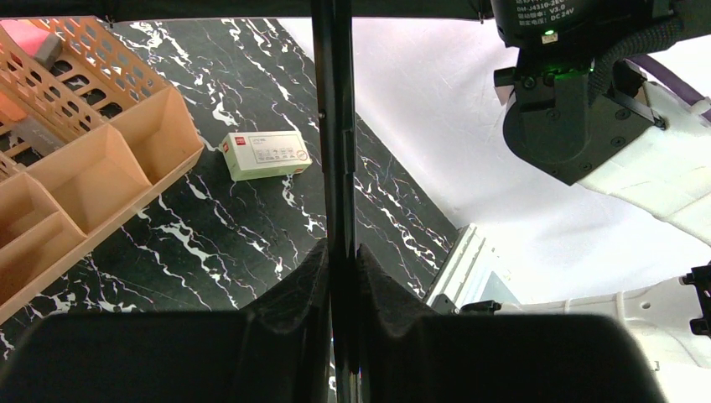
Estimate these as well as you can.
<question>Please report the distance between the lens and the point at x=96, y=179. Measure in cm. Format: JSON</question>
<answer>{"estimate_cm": 37.6}</answer>
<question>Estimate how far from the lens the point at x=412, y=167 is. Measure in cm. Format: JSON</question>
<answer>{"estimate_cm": 70.2}</answer>
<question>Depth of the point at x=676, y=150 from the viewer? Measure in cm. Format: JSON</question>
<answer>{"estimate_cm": 20.0}</answer>
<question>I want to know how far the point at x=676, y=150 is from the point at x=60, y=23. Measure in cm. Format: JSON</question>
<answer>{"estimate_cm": 57.3}</answer>
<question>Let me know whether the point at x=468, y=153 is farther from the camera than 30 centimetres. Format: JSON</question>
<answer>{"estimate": true}</answer>
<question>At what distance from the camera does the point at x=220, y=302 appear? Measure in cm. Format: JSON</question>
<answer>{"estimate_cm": 41.8}</answer>
